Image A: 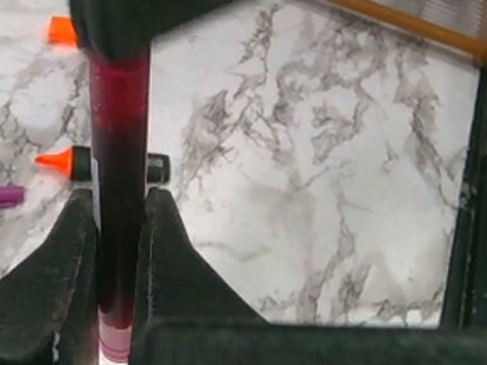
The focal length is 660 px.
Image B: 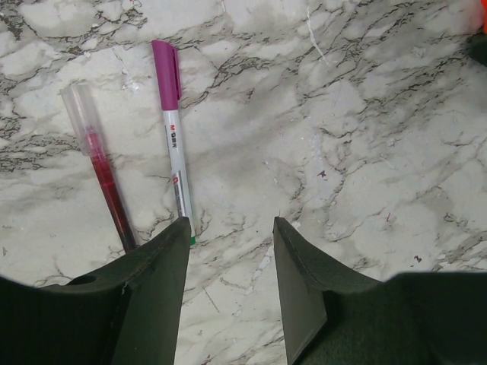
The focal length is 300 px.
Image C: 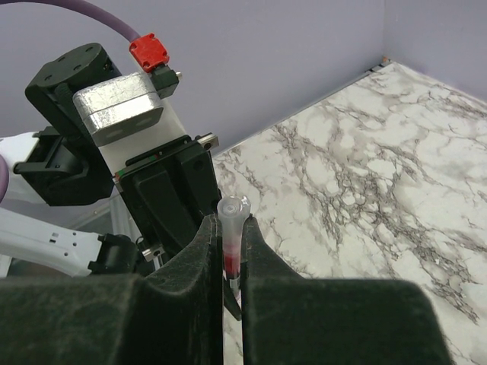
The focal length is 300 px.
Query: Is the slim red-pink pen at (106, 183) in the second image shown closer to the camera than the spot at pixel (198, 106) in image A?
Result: Yep
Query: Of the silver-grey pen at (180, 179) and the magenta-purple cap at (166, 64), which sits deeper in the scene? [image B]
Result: The silver-grey pen
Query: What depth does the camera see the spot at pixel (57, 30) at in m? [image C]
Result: 0.504m
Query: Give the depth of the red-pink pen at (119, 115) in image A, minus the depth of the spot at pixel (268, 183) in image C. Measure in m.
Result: -0.547m
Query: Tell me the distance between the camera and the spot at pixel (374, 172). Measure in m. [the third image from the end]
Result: 0.550m
